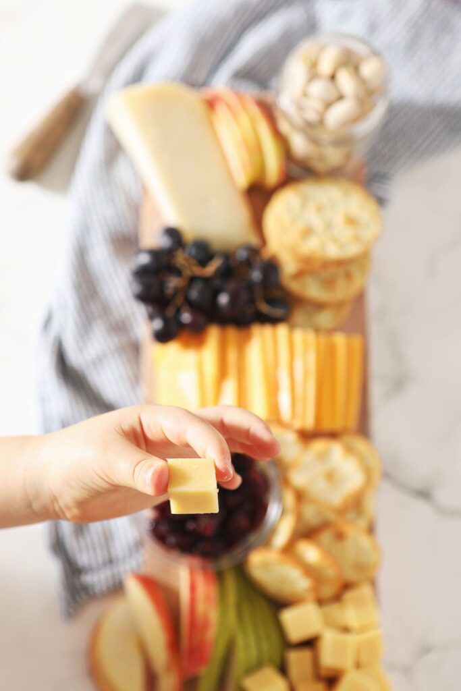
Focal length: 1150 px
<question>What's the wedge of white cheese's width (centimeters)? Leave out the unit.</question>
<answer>5.5</answer>
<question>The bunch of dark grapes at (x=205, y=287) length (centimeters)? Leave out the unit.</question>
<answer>9.4</answer>
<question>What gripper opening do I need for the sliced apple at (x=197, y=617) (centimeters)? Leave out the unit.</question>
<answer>2.2</answer>
